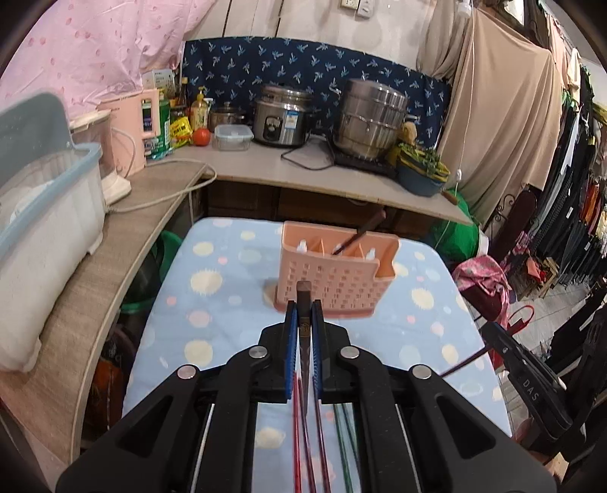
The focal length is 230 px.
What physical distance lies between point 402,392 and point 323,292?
0.298 m

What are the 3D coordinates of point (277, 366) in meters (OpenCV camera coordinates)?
(-0.009, 0.042, 0.074)

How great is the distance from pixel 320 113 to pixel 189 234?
96.3 centimetres

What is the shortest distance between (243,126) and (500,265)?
1.666m

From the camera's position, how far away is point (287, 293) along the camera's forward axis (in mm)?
368

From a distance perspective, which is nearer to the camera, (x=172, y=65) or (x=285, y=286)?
(x=285, y=286)

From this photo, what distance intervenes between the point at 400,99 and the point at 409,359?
0.868 m

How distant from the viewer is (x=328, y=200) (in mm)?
851

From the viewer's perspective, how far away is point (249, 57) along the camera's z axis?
84.7 centimetres

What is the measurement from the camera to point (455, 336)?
396mm

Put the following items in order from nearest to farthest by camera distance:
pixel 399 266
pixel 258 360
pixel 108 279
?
pixel 258 360 < pixel 108 279 < pixel 399 266

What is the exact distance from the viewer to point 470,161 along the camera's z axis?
3.457 ft

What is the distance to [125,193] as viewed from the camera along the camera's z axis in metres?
0.438

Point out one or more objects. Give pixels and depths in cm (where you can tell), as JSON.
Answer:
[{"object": "pink perforated utensil holder", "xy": [334, 276], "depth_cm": 33.3}, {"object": "blue dotted cloth", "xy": [213, 296], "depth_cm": 38.9}, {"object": "rice cooker", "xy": [282, 117], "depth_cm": 82.2}, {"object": "pink kettle", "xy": [131, 128], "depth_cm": 45.4}, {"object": "wooden counter", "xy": [76, 284]}, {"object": "plastic bin", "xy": [41, 212]}]

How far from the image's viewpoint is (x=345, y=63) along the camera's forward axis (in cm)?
87.9

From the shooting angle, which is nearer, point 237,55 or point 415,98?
point 237,55

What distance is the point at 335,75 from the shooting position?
0.926 metres

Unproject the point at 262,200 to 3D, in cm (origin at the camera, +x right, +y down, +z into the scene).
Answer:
(-15.8, -17.3, 87.2)
